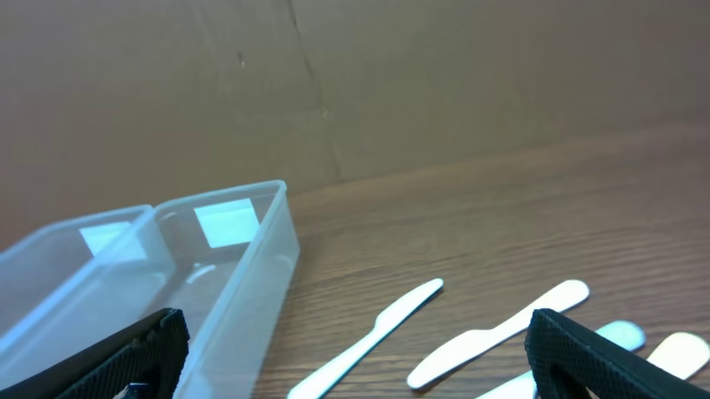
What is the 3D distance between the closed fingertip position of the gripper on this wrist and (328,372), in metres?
0.234

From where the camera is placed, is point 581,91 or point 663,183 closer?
point 663,183

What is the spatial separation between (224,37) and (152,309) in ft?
1.315

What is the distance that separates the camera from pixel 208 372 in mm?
238

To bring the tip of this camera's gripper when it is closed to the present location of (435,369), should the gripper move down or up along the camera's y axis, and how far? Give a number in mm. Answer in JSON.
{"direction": "down", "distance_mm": 98}

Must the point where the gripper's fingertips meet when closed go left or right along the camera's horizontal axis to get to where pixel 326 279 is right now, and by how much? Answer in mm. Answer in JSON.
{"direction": "left", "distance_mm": 29}

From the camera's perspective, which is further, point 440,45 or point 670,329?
point 440,45

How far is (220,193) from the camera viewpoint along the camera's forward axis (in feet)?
1.510

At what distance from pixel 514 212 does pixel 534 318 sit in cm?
37.8

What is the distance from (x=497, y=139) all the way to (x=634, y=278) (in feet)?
1.081

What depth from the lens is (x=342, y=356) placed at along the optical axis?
31.1cm

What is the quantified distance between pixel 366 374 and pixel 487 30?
19.05 inches

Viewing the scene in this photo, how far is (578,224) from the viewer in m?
0.392

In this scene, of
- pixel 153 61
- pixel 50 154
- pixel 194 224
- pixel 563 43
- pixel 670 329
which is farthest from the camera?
pixel 50 154

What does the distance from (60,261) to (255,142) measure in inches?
13.11

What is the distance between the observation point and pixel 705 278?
29.4 centimetres

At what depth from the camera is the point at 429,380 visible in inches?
10.71

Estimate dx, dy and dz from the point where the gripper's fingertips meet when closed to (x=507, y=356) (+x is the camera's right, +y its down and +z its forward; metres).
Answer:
(0.121, 0.088, 0.182)

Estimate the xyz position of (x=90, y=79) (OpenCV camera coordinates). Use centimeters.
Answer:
(-43.3, -19.7, 59.0)

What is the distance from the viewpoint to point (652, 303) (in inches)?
11.24

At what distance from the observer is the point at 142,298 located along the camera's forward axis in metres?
0.449

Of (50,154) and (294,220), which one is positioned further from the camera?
(50,154)

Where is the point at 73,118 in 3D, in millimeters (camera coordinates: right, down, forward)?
(-489, -141, 626)

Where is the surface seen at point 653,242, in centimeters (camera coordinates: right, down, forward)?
(29.0, 4.2, 34.2)

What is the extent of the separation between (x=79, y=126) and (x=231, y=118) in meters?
0.282

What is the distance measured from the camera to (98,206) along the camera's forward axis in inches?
28.07

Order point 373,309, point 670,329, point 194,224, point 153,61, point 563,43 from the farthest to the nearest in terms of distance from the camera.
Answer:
1. point 153,61
2. point 563,43
3. point 194,224
4. point 373,309
5. point 670,329
